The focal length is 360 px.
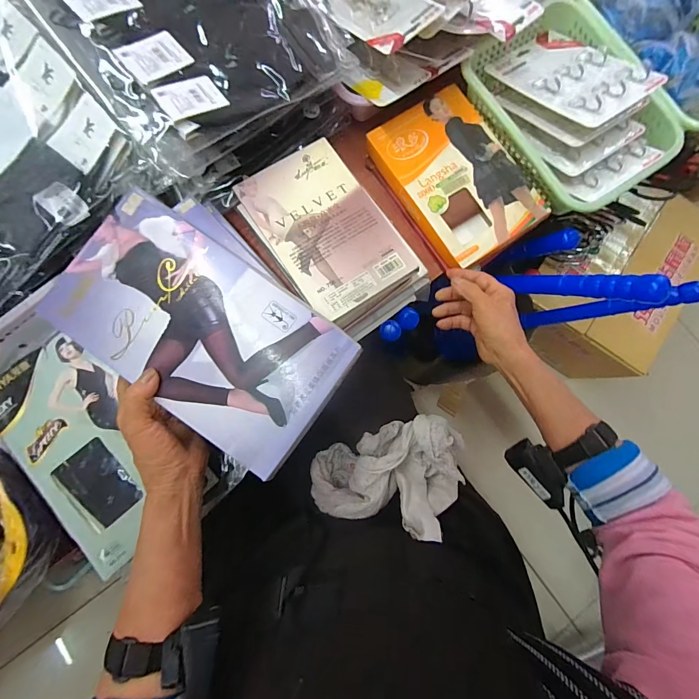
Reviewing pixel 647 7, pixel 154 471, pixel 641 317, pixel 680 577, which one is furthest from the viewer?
pixel 641 317

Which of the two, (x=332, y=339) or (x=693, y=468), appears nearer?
(x=332, y=339)

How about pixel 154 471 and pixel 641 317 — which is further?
pixel 641 317

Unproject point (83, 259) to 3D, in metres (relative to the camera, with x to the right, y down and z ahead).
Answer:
(-0.248, -0.086, 0.352)

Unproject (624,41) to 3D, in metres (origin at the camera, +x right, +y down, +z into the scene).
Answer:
(0.430, -0.482, 0.509)

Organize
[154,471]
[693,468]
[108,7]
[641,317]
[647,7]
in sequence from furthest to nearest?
[693,468] → [641,317] → [647,7] → [108,7] → [154,471]

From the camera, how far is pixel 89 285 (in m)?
0.348

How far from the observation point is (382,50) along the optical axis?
0.433m

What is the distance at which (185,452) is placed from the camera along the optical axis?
0.357 metres

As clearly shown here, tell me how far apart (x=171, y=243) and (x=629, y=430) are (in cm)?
148.9

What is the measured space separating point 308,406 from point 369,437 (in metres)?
0.128

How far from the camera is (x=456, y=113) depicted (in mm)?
529

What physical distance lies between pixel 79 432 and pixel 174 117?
1.193 ft

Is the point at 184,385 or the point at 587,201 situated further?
the point at 587,201

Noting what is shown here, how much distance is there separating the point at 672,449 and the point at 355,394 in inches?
41.92

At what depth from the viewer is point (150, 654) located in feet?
1.030

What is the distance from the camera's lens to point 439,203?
0.516 metres

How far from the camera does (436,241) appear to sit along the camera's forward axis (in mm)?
520

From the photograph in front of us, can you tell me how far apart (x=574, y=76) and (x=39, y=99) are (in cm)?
71.3

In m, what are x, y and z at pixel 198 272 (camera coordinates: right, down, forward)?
(-0.140, -0.074, 0.345)

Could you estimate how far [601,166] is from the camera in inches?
19.74

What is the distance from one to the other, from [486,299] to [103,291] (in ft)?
1.259

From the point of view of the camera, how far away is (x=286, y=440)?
0.337m
